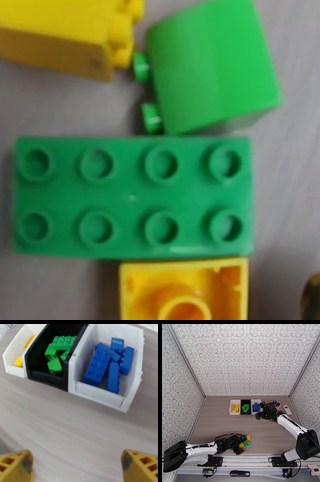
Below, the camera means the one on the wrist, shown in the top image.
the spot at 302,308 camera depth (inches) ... 4.0
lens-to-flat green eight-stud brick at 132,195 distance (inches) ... 3.9
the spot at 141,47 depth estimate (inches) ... 4.8
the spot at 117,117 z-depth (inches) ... 4.7
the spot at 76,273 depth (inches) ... 4.5
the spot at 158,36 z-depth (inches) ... 4.0
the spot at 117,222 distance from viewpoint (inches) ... 3.7
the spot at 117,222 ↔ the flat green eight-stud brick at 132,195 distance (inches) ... 0.3
